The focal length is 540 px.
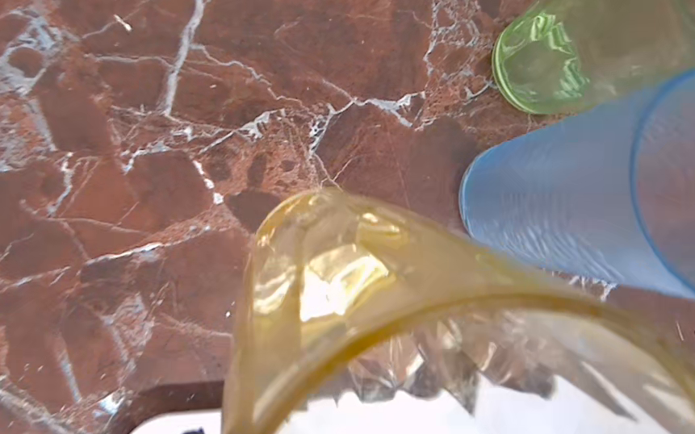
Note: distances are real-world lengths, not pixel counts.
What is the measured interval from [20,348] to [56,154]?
3.98 inches

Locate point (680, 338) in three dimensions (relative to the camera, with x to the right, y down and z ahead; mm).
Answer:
(200, 67, 398)

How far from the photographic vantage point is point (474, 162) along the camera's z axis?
0.35 meters

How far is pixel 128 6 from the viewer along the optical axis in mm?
295

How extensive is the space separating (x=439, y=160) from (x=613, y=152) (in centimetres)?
13.3

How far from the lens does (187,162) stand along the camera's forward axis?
0.999 feet

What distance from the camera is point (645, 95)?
0.23 meters

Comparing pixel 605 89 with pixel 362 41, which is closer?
pixel 605 89

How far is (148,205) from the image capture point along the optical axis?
29.8 centimetres

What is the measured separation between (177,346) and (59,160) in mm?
119

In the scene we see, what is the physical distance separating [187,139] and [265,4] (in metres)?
0.09

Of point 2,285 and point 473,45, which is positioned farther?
point 473,45

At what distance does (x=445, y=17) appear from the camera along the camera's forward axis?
355mm

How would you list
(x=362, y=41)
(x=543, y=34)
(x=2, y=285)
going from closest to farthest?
(x=2, y=285) → (x=543, y=34) → (x=362, y=41)

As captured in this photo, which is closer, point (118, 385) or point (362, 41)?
point (118, 385)

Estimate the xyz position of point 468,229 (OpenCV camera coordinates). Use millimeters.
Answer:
(69, 5, 354)

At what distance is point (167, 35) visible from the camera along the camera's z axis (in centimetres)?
30.2

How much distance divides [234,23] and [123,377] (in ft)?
0.66

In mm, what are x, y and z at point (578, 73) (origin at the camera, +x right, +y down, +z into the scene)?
(112, -69, 296)

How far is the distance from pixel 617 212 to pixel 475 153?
0.455 feet

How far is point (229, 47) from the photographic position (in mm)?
313

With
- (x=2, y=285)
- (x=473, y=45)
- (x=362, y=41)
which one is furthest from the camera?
(x=473, y=45)

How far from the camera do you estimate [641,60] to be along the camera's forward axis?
0.851 ft
